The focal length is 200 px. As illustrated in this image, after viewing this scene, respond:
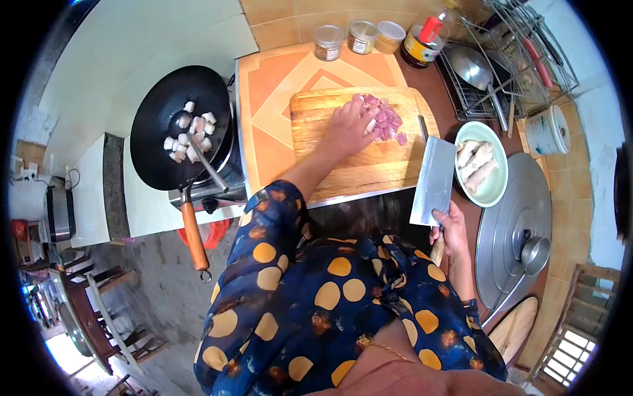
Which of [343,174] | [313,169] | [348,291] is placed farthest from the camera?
[343,174]

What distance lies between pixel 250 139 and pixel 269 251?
353 millimetres

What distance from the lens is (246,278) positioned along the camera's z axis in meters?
0.200

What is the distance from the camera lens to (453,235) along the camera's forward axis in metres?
0.314

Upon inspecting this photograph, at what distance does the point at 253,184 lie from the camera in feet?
1.584

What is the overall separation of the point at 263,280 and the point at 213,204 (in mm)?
421

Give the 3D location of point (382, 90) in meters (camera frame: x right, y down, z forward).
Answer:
(0.166, -0.277, 0.483)

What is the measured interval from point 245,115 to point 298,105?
5.87 inches

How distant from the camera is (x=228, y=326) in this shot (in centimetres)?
14.4

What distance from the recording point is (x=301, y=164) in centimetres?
35.3

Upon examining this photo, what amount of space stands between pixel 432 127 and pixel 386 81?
0.927ft

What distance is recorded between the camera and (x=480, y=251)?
0.502 m

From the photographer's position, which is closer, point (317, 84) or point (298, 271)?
point (298, 271)

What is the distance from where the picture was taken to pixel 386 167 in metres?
0.480

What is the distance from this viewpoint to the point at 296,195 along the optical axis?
307mm

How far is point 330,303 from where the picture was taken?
18.3 cm

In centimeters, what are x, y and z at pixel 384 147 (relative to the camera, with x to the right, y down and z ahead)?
(15.9, -11.6, 48.3)

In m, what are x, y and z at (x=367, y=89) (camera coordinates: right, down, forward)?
(0.126, -0.278, 0.487)

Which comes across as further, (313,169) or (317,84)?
(317,84)

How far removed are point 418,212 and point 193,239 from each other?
1.510 feet

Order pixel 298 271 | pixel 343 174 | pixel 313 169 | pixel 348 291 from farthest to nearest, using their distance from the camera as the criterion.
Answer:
pixel 343 174 > pixel 313 169 > pixel 298 271 > pixel 348 291

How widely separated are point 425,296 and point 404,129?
0.417m
